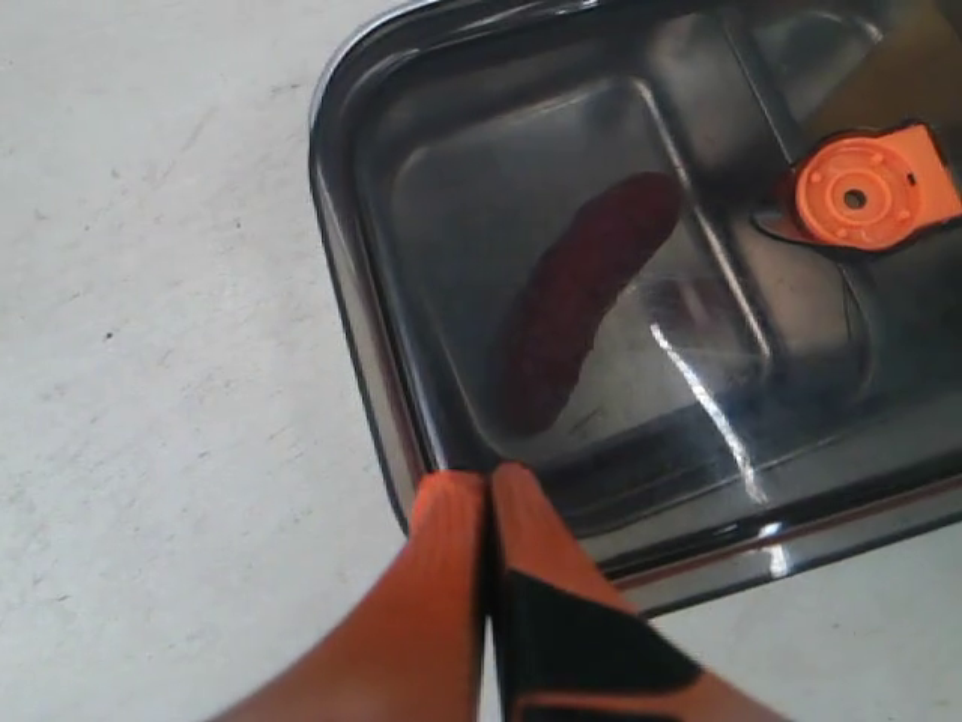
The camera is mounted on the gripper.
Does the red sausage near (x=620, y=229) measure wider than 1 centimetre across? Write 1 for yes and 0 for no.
1

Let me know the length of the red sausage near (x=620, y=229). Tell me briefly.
The overall length of the red sausage near (x=620, y=229) works out to 9.3 centimetres.

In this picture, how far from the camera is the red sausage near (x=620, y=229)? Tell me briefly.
From where the picture was taken, the red sausage near (x=620, y=229) is about 23.7 centimetres away.

